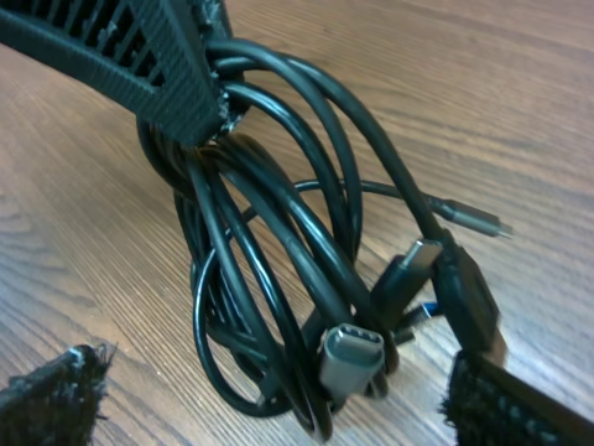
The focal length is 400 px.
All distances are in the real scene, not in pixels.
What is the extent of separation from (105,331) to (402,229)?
0.750ft

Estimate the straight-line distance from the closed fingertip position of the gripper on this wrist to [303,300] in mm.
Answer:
176

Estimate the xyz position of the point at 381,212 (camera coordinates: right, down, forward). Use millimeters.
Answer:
(59, -7, 284)

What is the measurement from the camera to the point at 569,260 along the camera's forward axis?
0.795ft

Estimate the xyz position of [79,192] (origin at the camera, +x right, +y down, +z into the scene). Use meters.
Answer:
(-0.202, -0.028, 0.364)

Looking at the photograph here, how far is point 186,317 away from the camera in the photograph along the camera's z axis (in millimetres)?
283

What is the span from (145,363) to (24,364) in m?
0.107

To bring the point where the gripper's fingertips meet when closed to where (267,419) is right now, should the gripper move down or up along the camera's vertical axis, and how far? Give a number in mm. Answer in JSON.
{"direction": "down", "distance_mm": 84}

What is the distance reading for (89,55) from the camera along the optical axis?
93mm

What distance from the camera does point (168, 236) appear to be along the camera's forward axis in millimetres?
318

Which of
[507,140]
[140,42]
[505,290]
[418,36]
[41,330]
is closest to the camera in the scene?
[140,42]

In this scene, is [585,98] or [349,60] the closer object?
[585,98]

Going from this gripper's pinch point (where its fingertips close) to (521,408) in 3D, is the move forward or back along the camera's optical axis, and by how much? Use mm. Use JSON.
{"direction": "back", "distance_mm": 23}

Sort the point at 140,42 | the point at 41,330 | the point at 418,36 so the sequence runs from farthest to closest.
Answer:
the point at 418,36 > the point at 41,330 > the point at 140,42

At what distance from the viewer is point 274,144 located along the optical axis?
0.333 metres

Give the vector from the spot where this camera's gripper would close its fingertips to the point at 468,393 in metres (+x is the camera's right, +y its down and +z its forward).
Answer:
(0.042, 0.003, -0.005)

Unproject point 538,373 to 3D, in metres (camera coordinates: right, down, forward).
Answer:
(0.131, 0.081, 0.221)

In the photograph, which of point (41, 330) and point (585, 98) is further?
point (41, 330)

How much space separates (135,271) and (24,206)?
159mm

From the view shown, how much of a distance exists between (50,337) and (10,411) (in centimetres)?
28.7

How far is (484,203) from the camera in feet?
0.885

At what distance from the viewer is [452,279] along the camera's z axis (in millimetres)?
95

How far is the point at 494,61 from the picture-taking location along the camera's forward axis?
1.044ft

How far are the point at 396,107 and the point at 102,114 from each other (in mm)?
293

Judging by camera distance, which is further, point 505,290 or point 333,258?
point 505,290

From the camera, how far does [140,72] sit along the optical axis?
0.306ft

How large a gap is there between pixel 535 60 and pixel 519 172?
0.103 m
